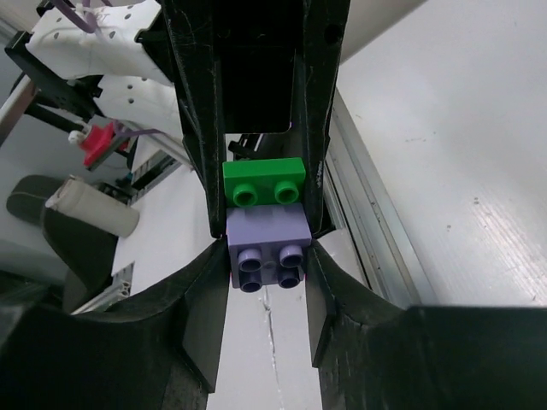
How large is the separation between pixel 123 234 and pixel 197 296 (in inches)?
34.39

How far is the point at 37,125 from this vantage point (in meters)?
2.409

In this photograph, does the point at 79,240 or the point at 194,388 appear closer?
the point at 194,388

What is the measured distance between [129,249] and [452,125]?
757mm

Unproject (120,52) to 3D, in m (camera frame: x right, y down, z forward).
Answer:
(-0.151, -0.141, 0.311)

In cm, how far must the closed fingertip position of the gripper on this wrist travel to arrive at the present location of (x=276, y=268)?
1.2

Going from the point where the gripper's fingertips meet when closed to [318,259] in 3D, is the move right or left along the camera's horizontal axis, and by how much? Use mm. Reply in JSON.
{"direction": "right", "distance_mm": 18}

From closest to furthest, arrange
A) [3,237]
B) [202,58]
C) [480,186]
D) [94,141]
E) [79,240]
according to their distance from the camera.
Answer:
[202,58], [480,186], [94,141], [79,240], [3,237]

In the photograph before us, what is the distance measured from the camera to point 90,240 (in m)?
1.765

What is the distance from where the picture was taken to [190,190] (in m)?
0.781

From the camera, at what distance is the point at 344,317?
0.063 meters

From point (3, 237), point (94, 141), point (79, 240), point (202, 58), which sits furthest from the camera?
point (3, 237)

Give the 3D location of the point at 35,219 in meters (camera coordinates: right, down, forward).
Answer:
(-1.811, 0.121, 2.444)

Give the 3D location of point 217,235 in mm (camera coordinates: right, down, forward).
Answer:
(-27, 14, 142)

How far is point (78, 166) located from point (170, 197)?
2.313 metres

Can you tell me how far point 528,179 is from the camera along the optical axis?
347mm

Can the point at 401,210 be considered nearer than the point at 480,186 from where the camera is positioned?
No

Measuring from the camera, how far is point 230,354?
19.10 inches

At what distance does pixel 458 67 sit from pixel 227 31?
0.436 m

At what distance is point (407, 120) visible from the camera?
486 mm

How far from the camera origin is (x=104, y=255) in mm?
1797

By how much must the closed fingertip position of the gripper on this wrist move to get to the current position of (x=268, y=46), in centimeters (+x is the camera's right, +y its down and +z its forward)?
(0.0, -9.5, 1.4)

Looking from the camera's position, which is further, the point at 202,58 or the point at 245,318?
the point at 245,318

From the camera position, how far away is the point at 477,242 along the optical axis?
13.78 inches

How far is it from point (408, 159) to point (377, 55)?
0.249m

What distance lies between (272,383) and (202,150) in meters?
0.380

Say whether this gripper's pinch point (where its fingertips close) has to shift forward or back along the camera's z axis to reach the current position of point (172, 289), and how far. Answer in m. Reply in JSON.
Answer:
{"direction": "back", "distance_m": 0.062}
